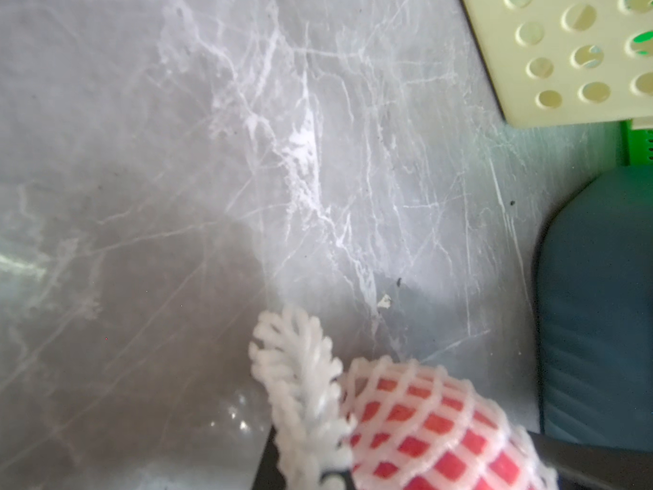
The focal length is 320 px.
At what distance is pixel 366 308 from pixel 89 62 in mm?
112

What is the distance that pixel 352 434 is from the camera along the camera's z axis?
0.113m

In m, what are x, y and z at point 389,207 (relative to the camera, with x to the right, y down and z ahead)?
(0.024, -0.014, 0.129)

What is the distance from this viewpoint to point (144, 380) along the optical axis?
8.4cm

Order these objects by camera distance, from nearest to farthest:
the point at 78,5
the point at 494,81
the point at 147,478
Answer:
the point at 78,5
the point at 147,478
the point at 494,81

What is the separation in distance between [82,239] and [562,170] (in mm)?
259

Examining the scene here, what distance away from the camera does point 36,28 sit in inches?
2.37

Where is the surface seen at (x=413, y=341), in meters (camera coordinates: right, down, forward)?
(0.038, 0.040, 0.150)

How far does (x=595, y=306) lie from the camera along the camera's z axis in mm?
183

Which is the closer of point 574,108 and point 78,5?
point 78,5

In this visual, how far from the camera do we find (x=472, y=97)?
0.150m

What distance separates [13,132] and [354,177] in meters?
0.093

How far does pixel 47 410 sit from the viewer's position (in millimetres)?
72

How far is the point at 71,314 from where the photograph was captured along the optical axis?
7.2 cm

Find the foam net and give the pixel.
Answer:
(303, 392)

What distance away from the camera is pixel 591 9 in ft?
0.361

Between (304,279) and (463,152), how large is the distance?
0.097 m

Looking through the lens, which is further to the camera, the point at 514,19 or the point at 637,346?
the point at 637,346
